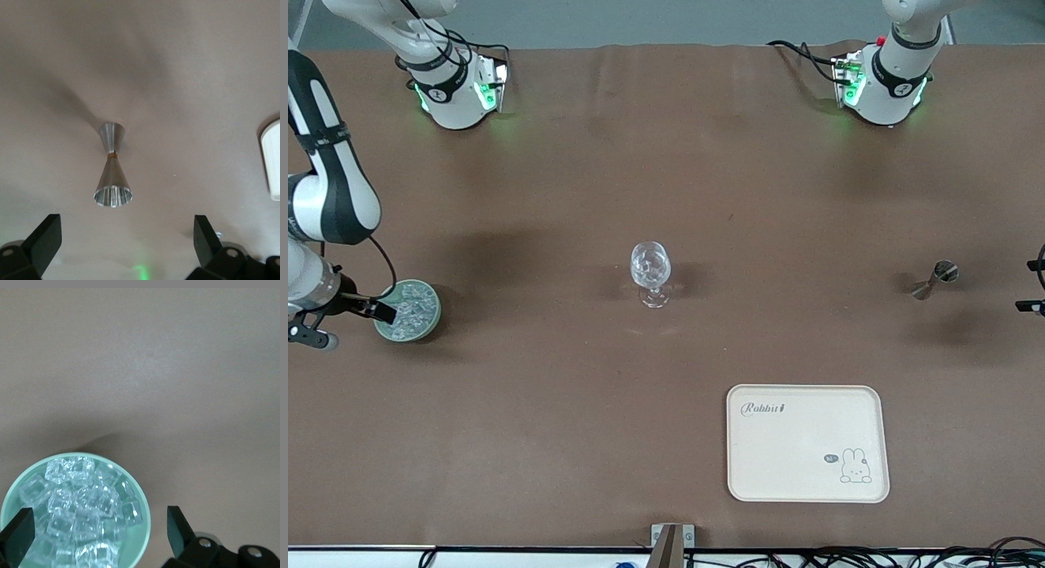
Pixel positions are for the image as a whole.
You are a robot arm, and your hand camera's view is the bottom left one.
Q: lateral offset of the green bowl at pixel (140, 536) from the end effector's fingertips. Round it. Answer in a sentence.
Laterally, the green bowl at pixel (140, 536) lies away from the gripper tips by 3 cm right.
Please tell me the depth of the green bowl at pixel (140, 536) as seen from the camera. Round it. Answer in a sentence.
From where the picture was taken, the green bowl at pixel (140, 536) is about 21 cm away.
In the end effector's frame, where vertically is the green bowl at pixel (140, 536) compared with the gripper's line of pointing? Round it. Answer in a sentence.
The vertical component of the green bowl at pixel (140, 536)'s offset from the gripper axis, in the wrist image, is 5 cm down.
